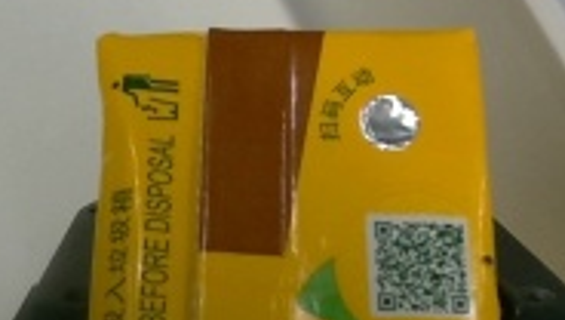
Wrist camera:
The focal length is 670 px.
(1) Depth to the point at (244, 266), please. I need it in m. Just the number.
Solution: 0.07
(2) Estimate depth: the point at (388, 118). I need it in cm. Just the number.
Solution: 8
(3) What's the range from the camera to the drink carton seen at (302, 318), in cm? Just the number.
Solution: 7
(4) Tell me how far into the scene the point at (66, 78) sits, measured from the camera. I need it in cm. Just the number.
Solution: 19
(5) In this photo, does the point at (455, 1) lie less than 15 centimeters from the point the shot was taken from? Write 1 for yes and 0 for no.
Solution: 0
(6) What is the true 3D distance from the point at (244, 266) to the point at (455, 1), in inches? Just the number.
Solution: 6
